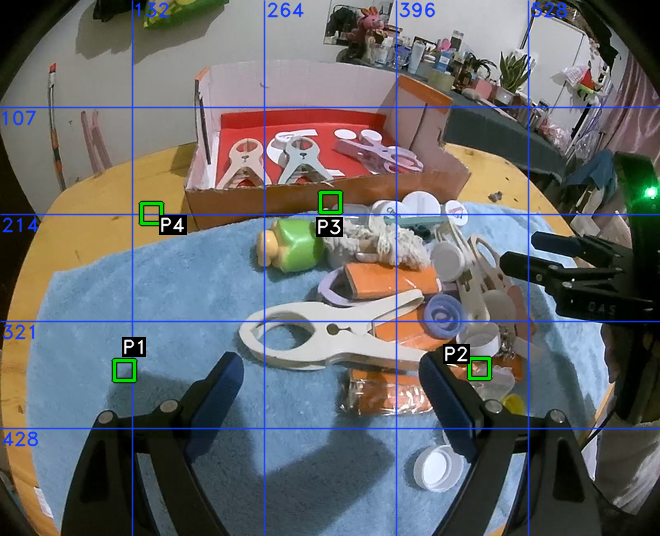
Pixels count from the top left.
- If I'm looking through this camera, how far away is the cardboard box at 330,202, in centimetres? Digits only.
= 20.3
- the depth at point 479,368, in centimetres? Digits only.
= 13.6
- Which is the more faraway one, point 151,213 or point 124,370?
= point 151,213
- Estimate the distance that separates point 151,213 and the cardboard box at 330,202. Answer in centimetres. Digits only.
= 18.3
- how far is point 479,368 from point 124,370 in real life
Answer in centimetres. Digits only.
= 23.5
